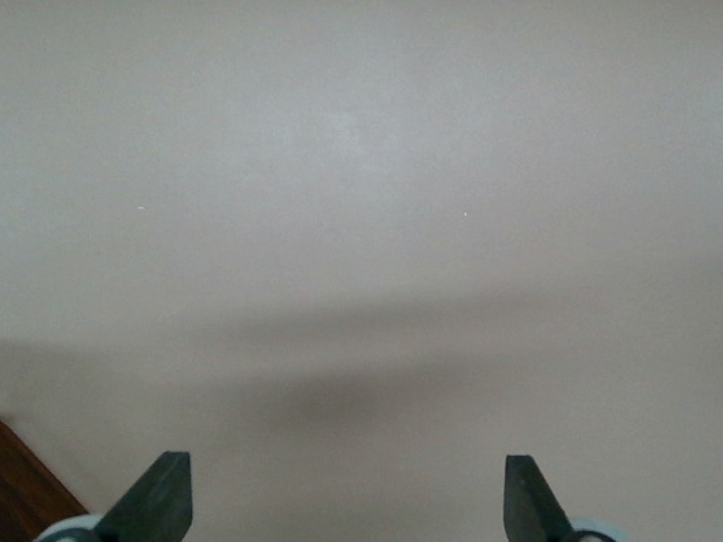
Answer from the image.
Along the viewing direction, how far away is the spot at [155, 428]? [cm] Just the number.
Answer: 59.5
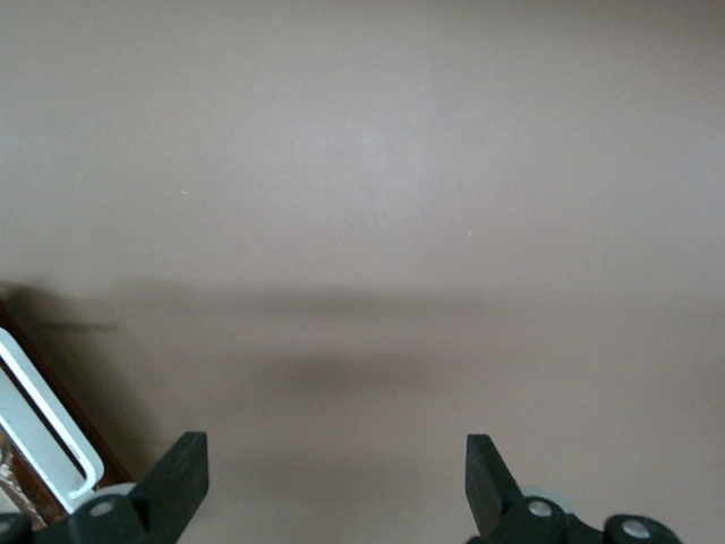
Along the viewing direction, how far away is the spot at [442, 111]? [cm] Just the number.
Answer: 48.3
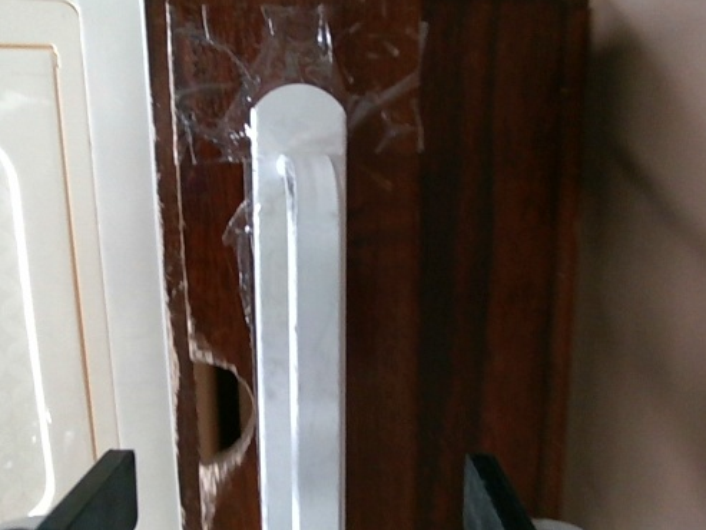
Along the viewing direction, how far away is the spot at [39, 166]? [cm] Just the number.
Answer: 24.4
